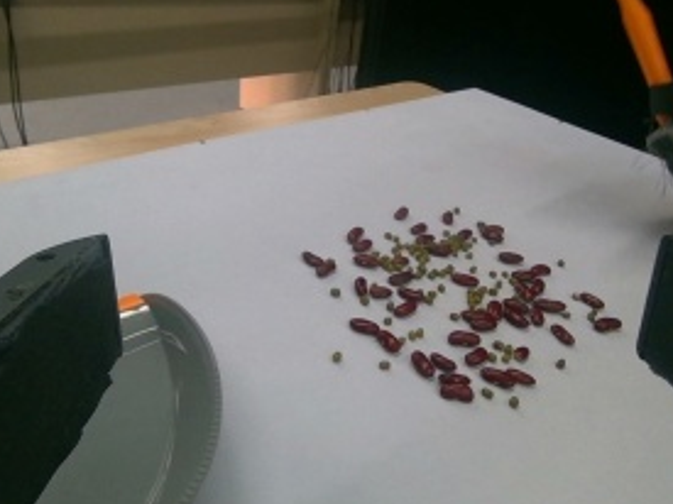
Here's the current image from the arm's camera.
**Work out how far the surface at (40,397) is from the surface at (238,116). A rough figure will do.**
About 54 cm, straight-line.

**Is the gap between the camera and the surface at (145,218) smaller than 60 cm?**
Yep

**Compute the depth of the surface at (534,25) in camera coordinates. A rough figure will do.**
The camera is 103 cm from the surface at (534,25).

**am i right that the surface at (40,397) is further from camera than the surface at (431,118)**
Nope

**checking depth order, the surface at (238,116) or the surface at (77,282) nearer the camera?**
The surface at (77,282), by the look of it.

